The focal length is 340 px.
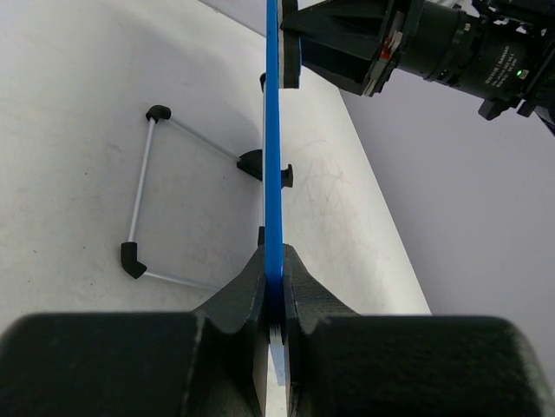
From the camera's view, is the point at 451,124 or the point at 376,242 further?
the point at 451,124

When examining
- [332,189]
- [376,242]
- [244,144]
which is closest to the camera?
[244,144]

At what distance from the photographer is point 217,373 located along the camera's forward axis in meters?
0.05

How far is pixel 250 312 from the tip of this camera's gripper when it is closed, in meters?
0.07

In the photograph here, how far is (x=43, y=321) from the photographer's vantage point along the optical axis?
34mm

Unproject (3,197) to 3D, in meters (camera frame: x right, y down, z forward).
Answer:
(-0.157, -0.009, 0.190)

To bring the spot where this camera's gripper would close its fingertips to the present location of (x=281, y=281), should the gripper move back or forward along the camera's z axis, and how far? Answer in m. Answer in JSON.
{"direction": "back", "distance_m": 0.043}

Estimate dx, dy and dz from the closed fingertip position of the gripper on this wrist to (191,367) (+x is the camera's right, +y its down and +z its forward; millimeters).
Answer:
(-7, -2, -116)

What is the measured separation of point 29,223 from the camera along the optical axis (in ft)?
0.64

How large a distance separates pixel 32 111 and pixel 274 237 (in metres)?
0.21

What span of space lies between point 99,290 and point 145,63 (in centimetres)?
21.7

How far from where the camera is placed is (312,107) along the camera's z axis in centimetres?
62.8

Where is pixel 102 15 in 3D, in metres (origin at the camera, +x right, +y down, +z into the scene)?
(-0.157, -0.176, 0.299)

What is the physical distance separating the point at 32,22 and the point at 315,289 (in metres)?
0.29

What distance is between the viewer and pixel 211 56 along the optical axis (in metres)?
0.41

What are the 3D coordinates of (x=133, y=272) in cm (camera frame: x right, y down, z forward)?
(-9.9, 4.0, 23.1)

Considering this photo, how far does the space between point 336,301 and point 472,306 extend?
793mm

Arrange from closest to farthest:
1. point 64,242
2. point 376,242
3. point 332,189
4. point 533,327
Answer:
point 64,242 < point 332,189 < point 376,242 < point 533,327

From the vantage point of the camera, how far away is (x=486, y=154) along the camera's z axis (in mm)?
698

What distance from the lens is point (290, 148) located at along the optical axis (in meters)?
0.49

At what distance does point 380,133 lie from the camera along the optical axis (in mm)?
808

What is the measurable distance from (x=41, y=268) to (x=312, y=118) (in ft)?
1.64

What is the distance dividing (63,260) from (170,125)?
0.16 metres

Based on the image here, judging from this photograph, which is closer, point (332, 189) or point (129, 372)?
point (129, 372)

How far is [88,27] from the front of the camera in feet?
0.93

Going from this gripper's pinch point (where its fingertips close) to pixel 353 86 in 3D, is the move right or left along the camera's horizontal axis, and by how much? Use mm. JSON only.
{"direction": "right", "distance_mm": 70}

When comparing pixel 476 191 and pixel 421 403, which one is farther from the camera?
pixel 476 191
